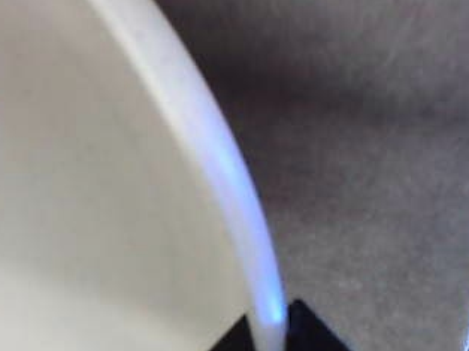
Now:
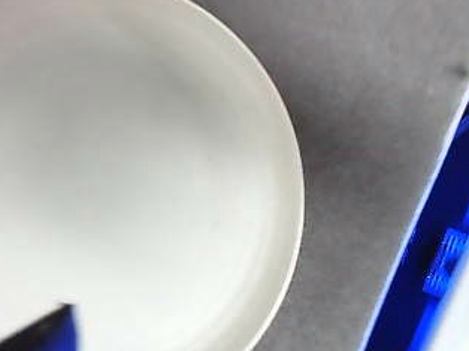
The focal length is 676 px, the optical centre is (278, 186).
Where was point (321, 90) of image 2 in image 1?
out of view
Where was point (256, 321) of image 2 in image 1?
hidden
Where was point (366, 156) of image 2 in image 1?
[429, 59]
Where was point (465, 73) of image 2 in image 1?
out of view
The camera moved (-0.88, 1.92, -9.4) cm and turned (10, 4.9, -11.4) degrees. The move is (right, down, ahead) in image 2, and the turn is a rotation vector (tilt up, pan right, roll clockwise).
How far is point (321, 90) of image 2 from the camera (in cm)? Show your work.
In image 1: out of view, so can't triangulate
Estimated depth ≈ 30.4 cm
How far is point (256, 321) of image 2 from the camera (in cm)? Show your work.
In image 1: hidden, so can't triangulate
Estimated depth ≈ 29.4 cm
